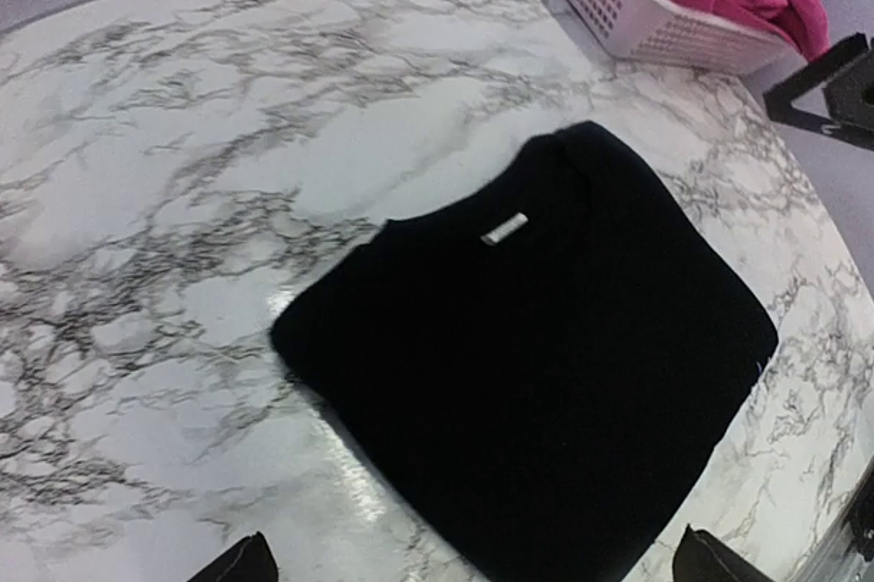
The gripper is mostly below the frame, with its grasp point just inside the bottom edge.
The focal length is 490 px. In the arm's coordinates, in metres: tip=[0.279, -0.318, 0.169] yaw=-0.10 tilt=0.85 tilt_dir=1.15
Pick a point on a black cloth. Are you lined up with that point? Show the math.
Black cloth: at (543, 385)
Where the gripper would land if it went straight down: (374, 524)
Offset right in the picture ≈ 0.095 m
Offset up in the picture ≈ 0.080 m
Picture right, in the arm's axes = (cos(yaw), sin(yaw)) = (cos(-0.10), sin(-0.10)) = (0.995, -0.100)
Picture up, in the arm's axes = (-sin(yaw), cos(yaw)) = (0.100, 0.995)
Move = offset right · picture right + offset up · picture up = 0.095 · (0.995, -0.100) + 0.080 · (0.100, 0.995) = (0.103, 0.070) m
Target = tip + move = (0.279, -0.318) + (0.103, 0.070) = (0.382, -0.248) m
Distance to move = √(0.103² + 0.070²) = 0.125 m
Lined up (within 0.02 m)? 0.125 ≥ 0.02, so no
